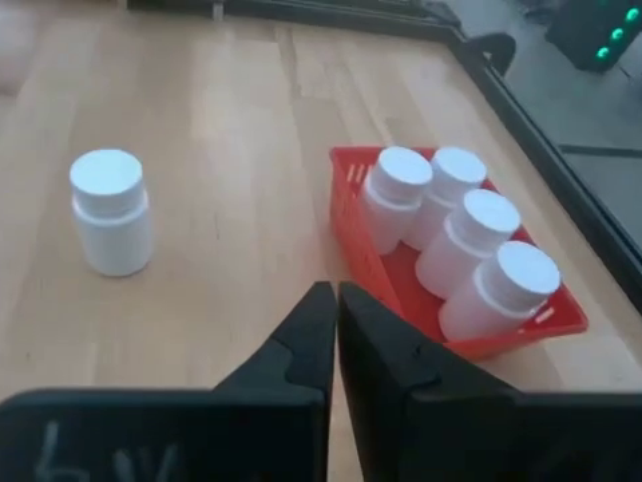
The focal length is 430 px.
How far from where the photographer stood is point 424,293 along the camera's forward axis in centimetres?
30.6

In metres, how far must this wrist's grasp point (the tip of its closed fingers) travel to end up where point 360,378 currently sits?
0.027

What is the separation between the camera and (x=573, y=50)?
10.348 feet

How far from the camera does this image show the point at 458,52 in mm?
582

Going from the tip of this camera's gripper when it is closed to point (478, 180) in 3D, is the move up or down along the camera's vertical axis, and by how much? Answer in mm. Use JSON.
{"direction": "up", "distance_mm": 58}

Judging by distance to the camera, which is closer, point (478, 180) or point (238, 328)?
point (238, 328)

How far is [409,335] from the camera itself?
78 millimetres

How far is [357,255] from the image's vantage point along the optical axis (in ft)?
0.927

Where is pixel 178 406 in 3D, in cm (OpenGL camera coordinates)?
(-1.1, -1.3, -3.3)

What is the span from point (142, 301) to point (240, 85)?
262 mm

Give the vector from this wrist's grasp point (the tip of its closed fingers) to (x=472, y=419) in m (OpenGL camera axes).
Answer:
(0.012, 0.001, 0.066)

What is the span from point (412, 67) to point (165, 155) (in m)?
0.344

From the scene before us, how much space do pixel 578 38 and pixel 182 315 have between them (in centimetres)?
372.0

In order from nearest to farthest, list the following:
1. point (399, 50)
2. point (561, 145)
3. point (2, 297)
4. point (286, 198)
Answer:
1. point (2, 297)
2. point (286, 198)
3. point (399, 50)
4. point (561, 145)

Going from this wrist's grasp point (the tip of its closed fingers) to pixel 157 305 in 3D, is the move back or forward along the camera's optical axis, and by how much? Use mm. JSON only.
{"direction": "forward", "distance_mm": 142}

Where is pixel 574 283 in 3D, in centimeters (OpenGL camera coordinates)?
(19.8, -3.3, -35.0)

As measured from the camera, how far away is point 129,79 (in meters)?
0.392

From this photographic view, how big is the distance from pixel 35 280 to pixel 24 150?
12.3cm

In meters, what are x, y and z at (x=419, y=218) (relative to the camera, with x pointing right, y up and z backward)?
(0.068, 0.015, -0.304)

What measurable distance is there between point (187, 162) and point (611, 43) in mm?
3550

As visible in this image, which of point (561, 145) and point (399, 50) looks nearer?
point (399, 50)

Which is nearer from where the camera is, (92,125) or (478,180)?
(478,180)

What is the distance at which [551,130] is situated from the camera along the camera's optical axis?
2.405 meters

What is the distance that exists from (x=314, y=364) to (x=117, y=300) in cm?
21.8

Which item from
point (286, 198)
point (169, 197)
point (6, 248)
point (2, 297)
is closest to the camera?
point (2, 297)

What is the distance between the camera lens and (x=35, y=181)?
0.290 meters

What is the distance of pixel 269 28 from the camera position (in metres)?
0.524
